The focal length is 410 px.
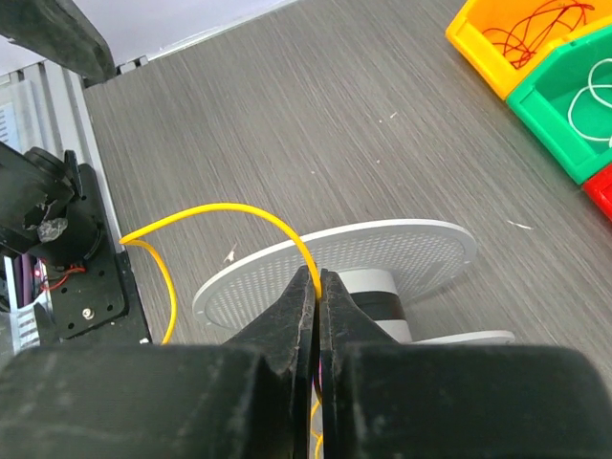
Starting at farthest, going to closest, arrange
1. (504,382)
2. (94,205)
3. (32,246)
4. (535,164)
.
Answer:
(94,205)
(535,164)
(32,246)
(504,382)

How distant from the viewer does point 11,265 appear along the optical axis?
1.518 ft

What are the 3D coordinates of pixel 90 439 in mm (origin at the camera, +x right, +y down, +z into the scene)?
(-16, 15, 31)

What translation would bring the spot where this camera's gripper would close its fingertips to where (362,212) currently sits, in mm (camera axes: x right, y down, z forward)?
(56, -35, 281)

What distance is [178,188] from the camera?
0.47 metres

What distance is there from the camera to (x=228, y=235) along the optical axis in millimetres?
440

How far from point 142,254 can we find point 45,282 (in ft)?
0.33

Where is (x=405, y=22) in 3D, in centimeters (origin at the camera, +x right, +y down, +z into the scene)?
(13.3, -27.4, 54.0)

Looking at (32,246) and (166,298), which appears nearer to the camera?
(32,246)

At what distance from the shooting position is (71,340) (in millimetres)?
408

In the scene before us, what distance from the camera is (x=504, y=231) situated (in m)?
0.40

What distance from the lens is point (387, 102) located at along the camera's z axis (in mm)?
488

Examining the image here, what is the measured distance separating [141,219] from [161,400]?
1.524ft

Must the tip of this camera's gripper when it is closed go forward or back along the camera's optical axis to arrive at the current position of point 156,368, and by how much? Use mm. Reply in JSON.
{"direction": "back", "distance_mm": 115}

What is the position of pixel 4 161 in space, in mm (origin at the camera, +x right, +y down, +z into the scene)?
(-232, -53, 327)

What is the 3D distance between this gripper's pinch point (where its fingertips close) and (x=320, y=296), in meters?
0.03

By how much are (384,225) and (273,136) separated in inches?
12.08

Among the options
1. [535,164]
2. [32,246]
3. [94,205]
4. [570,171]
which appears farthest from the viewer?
[94,205]

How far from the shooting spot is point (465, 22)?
0.47 meters

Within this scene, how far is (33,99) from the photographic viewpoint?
56.3 centimetres

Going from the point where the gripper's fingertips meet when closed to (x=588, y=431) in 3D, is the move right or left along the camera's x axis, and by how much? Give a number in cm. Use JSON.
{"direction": "right", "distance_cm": 1.7}

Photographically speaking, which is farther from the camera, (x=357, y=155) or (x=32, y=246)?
(x=357, y=155)

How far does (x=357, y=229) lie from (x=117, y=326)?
1.009 feet

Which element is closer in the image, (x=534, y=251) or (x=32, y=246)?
(x=32, y=246)

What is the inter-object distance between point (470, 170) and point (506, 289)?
13.3cm

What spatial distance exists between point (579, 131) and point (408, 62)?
8.32 inches

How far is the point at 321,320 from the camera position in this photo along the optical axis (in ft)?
0.32
